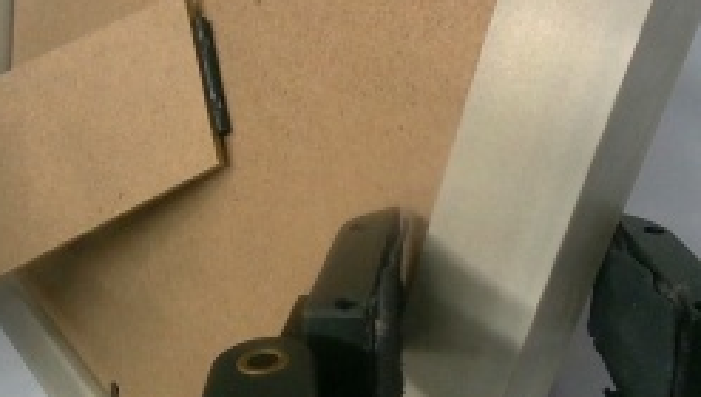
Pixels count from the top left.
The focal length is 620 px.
point-to-point distance the pale frame rail near (549, 219)–the spot at pixel (4, 92): 0.168 metres
which farther the pale frame rail near (549, 219) vs the spot at pixel (222, 188): the spot at pixel (222, 188)
lens-to-spot at pixel (191, 177) distance: 0.172 metres
the spot at pixel (330, 361) distance to camera: 0.073 metres
the spot at pixel (4, 92)/the spot at pixel (523, 94) farther from lens: the spot at pixel (4, 92)
